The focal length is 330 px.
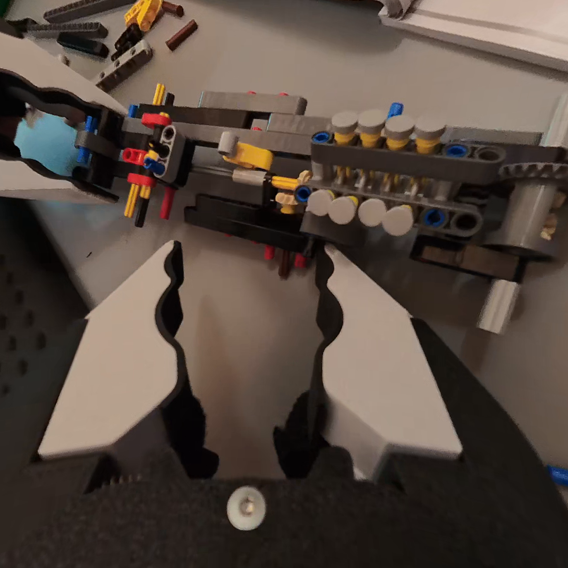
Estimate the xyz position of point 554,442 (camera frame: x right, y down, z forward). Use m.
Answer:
(0.086, 0.051, 0.118)

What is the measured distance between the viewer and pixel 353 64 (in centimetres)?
16.3

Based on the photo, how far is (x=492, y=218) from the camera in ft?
0.343

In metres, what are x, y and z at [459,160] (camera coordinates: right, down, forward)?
(0.046, -0.033, 0.093)

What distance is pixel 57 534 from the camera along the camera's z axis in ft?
0.146

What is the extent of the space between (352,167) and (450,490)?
8.7 cm

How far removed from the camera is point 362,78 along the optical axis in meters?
0.160

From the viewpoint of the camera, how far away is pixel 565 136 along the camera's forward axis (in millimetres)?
103

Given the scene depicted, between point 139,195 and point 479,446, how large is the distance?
176mm

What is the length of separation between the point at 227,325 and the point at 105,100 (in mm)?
144

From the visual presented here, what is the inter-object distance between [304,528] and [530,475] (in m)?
0.041

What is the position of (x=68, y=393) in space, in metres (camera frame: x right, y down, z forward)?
(-0.046, 0.023, 0.067)

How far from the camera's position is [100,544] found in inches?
1.75

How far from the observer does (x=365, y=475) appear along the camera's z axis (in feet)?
0.229

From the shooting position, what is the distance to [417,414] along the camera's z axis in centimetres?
7.0

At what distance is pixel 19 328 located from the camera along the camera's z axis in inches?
8.22
